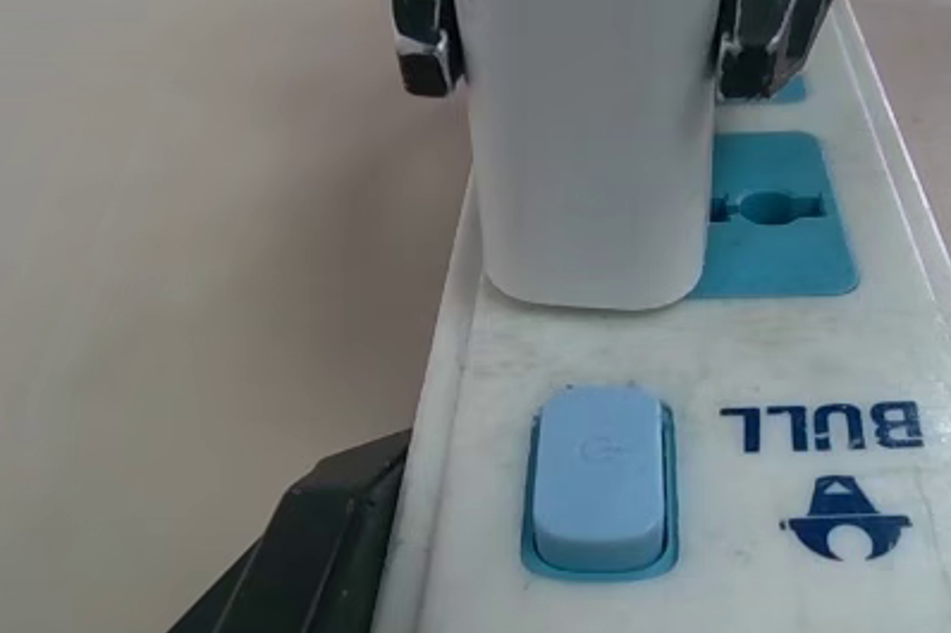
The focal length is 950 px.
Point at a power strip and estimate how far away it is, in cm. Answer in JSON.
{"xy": [739, 569], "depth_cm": 7.9}
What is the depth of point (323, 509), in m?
0.080
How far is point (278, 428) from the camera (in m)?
0.140
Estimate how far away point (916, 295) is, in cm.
10.2
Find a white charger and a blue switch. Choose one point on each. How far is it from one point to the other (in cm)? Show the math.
White charger: at (586, 58), depth ≈ 7.9 cm
Blue switch: at (596, 481), depth ≈ 8.2 cm
Difference across the image ≈ 3.6 cm
Depth difference = 8.2 - 7.9 = 0.3 cm
Distance = √(difference across the image² + depth difference²) = √(3.6² + 0.3²) = 3.6 cm
